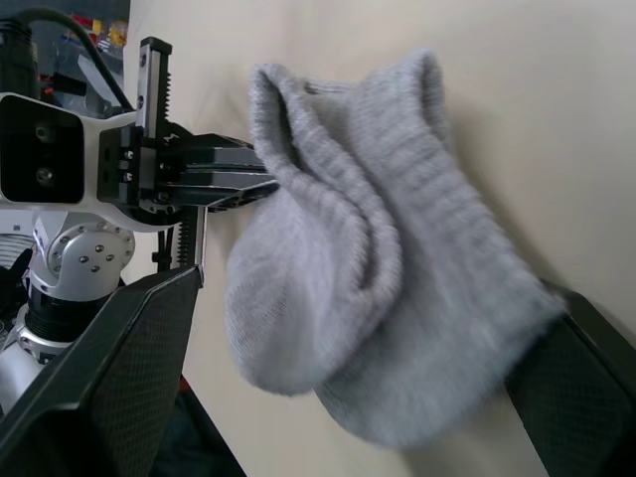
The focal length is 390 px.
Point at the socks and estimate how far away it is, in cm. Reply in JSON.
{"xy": [349, 289], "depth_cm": 7.8}
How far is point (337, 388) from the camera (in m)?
0.09
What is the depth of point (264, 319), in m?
0.10
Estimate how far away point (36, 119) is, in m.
0.15
